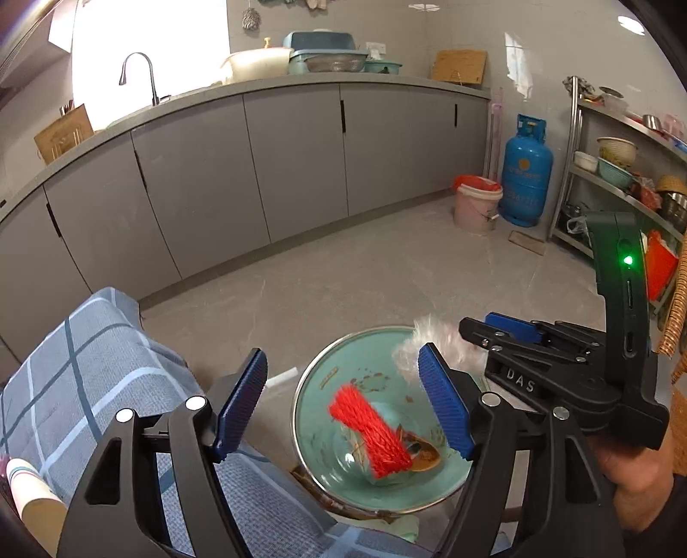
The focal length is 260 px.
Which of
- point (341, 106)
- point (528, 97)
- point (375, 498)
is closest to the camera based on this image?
point (375, 498)

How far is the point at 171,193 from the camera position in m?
0.780

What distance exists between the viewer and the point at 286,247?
119.3cm

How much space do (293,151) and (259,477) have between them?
104.7 centimetres

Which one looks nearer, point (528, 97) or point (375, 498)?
point (375, 498)

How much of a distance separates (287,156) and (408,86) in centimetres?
71.9

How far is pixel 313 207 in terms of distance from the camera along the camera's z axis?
45.13 inches

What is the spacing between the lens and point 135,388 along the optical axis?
16.0 centimetres

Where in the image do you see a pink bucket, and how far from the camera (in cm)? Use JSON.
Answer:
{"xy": [477, 201], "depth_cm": 111.5}

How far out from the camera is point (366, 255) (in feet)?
3.762

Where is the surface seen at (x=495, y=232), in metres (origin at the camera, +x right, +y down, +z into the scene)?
(0.839, -0.265, 1.247)

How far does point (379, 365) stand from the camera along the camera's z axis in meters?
0.370

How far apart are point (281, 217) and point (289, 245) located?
6.05 inches

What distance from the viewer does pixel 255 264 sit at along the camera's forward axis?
114.3cm

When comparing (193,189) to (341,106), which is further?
(341,106)

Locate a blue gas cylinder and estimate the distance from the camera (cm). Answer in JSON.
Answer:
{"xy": [526, 171], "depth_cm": 108.6}

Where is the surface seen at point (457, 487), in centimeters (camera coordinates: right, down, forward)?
(11.1, 19.5, 17.6)

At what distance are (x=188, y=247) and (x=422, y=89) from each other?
1.338 meters

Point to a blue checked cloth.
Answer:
(86, 365)

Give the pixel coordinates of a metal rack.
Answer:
[624,195]

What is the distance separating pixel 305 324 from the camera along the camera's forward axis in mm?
866

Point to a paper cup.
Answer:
[25, 485]

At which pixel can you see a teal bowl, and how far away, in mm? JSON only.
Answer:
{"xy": [309, 386], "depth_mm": 277}
